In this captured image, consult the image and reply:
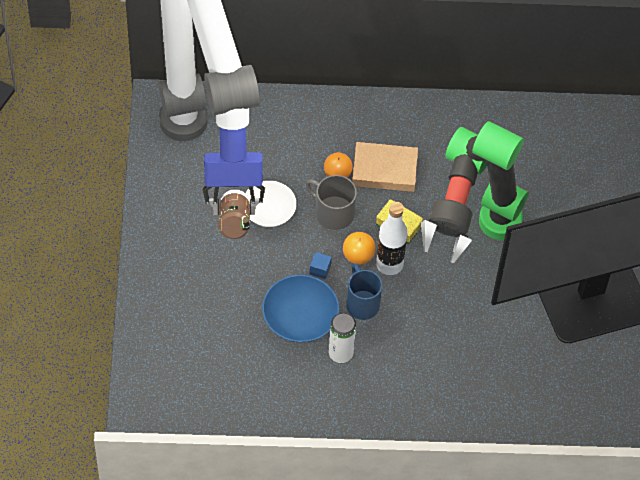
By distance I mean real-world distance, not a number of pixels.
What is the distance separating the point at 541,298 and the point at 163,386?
84.5cm

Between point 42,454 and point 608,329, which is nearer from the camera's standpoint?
point 608,329

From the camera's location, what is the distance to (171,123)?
15.568 ft

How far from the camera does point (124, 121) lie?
18.248 ft

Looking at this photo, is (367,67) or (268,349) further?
(367,67)

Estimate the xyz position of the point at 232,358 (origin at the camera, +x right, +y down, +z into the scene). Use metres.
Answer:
(-0.187, 0.253, 4.479)

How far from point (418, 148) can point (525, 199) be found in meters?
0.312

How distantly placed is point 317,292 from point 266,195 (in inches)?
10.92

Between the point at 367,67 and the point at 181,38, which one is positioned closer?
the point at 181,38

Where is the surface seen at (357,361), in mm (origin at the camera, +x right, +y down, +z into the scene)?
(80, 260, 4485)

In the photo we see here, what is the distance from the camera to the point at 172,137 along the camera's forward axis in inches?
187.16

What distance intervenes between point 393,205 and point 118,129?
4.398ft

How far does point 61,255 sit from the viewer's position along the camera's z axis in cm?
534.2

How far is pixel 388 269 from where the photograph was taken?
4578 mm

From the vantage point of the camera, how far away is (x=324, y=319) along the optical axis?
4525 millimetres

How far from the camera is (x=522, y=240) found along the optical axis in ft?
13.875

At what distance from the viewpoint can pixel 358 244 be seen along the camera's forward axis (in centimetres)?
456.1
